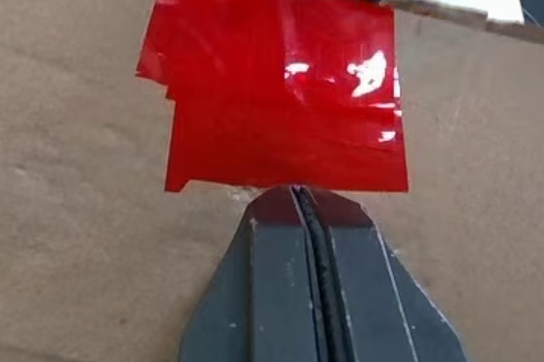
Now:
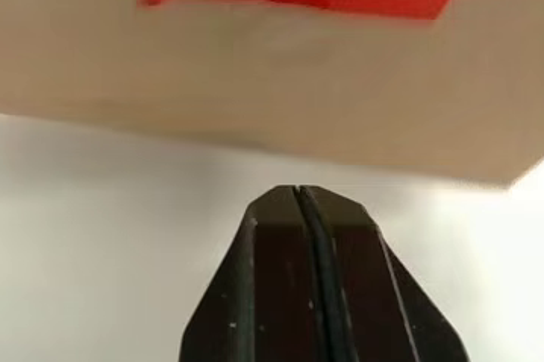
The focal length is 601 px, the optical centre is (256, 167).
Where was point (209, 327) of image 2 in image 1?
on the gripper
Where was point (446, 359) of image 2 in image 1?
on the gripper
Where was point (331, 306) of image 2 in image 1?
on the gripper
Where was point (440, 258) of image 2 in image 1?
hidden
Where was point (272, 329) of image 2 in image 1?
on the gripper
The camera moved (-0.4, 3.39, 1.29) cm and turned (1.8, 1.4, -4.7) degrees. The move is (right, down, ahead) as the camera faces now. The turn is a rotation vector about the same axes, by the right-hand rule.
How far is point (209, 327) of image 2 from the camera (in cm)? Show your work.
Same point in image 1: it moves with the camera, so can't triangulate
Depth ~ 6.6 cm
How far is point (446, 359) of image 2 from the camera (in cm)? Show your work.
Same point in image 1: it moves with the camera, so can't triangulate
Depth ~ 6.2 cm
